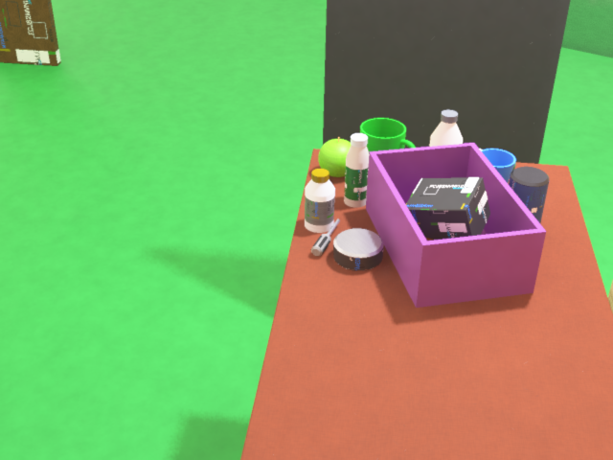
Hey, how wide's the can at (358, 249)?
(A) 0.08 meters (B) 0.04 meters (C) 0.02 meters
A
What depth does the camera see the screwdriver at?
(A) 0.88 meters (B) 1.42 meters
B
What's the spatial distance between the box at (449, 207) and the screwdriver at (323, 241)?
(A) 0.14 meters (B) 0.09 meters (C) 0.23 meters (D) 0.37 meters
C
